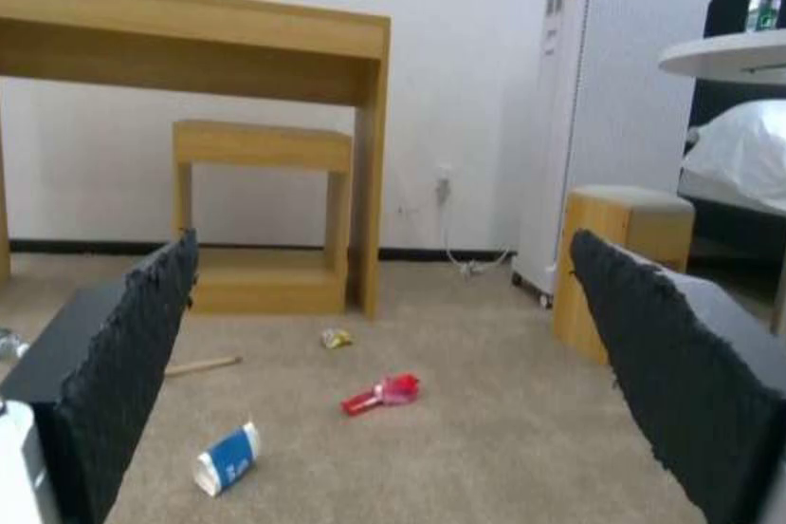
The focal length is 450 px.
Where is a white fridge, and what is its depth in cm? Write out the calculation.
Position in the image: (610, 125)
Endpoints: (533, 125), (682, 148)
Apparent size = sqrt((682 - 533)^2 + (148 - 125)^2) = 151 px
Physical size: about 59.8 cm
Depth = focal length * physical size / apparent size = 450 * 59.8 / 151 = 178.2 cm
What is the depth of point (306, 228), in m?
2.185
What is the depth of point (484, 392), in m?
1.274
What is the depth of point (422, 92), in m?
2.227
